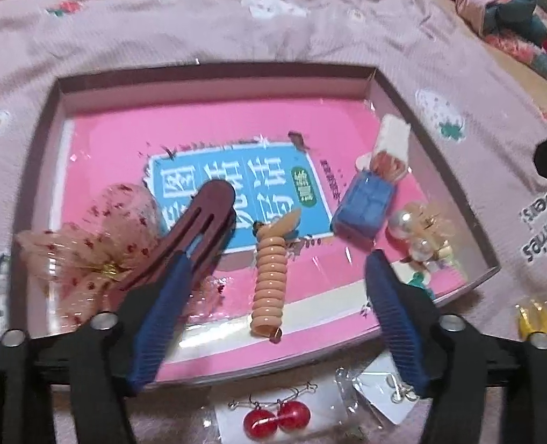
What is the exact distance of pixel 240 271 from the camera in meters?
0.203

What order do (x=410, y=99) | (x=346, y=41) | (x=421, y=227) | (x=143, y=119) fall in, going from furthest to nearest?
(x=346, y=41), (x=410, y=99), (x=143, y=119), (x=421, y=227)

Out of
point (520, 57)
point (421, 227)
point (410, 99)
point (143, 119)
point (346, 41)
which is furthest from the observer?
point (520, 57)

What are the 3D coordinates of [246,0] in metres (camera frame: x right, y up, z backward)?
(-0.038, 0.293, -0.369)

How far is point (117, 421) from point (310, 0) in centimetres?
51.7

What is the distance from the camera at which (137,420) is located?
14.6 cm

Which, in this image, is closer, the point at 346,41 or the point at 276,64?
the point at 276,64

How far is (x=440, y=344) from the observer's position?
0.072 meters

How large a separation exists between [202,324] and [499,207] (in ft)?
0.934

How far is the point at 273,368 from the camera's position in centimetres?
14.6

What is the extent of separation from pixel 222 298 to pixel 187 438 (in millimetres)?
88

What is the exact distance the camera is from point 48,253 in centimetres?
14.3

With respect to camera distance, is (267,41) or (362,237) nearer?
(362,237)

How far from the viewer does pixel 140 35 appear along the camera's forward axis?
0.285 m

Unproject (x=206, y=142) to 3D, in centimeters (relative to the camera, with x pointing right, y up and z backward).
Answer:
(-5.2, 6.1, -24.9)

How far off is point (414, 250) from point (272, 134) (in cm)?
14.5

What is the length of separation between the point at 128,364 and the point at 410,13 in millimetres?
660

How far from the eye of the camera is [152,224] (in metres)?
0.183

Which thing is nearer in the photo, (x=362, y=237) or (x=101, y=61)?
(x=362, y=237)

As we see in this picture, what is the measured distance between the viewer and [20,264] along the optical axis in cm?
14.5

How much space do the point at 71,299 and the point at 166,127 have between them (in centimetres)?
16.0

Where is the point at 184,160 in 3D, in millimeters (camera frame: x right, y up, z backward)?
(-66, 44, -235)

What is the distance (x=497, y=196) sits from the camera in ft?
0.910
